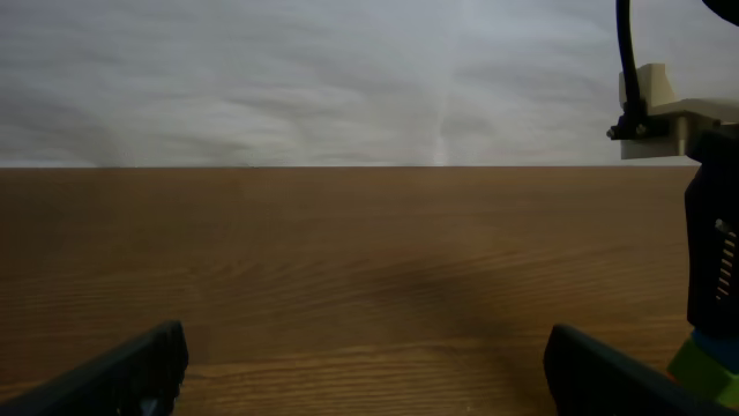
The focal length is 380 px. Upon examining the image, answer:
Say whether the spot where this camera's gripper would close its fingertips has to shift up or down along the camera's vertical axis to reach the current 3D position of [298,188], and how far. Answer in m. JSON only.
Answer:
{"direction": "up", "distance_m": 0.066}

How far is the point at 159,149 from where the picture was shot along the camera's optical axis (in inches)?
23.36

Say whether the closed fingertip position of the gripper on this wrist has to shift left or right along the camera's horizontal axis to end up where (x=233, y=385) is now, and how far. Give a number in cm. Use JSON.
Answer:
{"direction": "left", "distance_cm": 9.5}

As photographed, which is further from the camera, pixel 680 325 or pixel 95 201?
pixel 95 201

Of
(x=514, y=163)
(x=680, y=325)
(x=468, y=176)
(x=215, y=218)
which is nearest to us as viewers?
(x=680, y=325)

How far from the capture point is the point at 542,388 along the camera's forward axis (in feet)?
0.952

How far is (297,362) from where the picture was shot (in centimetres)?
29.7

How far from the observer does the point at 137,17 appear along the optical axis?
19.69 inches

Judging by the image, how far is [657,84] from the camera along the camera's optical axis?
0.210 m

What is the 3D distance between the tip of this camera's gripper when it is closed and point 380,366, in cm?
22.3

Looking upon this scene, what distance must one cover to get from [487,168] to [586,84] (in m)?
0.219

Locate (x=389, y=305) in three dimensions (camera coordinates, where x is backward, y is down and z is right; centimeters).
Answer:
(-36.1, 9.3, 2.7)

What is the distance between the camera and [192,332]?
0.316 metres

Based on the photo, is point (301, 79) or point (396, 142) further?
point (396, 142)

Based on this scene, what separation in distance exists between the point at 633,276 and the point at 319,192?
41.4 centimetres

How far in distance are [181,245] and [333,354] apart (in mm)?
229

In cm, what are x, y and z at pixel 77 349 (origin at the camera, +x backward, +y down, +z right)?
(-29.3, 11.1, -22.4)

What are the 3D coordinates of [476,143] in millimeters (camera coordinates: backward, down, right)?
(-680, -118, 209)

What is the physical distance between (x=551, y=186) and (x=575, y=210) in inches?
3.39

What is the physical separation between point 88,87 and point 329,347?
51.4 cm

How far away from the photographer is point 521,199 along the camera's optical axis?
59.2cm

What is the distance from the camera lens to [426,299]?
0.373 metres

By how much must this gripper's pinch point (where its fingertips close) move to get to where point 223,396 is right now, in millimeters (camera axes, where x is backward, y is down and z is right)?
(-171, 99, -99)

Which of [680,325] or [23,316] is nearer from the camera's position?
[23,316]

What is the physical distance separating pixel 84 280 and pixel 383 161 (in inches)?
18.21

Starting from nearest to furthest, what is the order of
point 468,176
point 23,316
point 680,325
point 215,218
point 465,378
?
point 465,378 < point 23,316 < point 680,325 < point 215,218 < point 468,176

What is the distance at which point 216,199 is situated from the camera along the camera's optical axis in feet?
1.720
